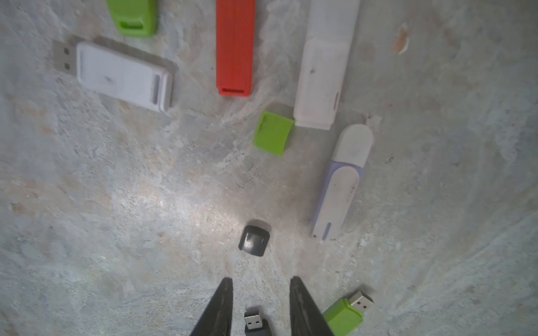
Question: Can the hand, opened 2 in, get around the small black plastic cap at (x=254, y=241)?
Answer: yes

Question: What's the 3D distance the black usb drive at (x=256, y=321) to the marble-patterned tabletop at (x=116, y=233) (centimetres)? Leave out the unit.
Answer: 12.2

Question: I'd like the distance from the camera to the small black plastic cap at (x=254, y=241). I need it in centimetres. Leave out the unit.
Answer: 12.4

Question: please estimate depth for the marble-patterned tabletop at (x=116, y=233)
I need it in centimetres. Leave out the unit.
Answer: 13.1

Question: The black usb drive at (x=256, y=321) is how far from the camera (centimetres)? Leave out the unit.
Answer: 15.1

